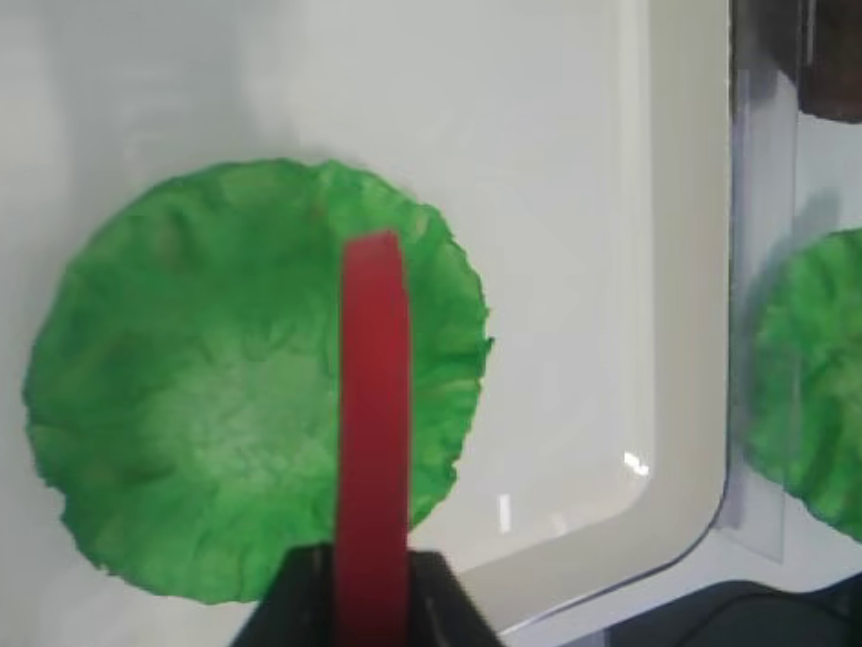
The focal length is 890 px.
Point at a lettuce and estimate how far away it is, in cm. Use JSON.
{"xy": [214, 403], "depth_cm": 22.7}
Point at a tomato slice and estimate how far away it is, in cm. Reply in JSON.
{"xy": [373, 421], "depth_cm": 9.9}
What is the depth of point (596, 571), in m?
0.301
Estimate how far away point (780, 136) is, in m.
0.268
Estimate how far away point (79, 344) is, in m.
0.209
